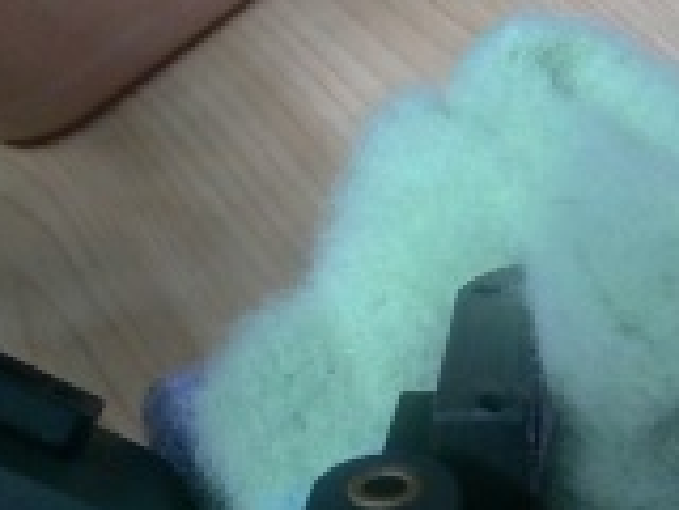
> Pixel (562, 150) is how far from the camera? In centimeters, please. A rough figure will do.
8
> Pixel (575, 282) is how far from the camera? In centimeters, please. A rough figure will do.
8
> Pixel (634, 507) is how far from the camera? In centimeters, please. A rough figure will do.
8
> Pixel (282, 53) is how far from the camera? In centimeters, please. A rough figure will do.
26
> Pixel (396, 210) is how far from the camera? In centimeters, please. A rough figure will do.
9
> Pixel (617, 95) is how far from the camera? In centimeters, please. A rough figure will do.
8
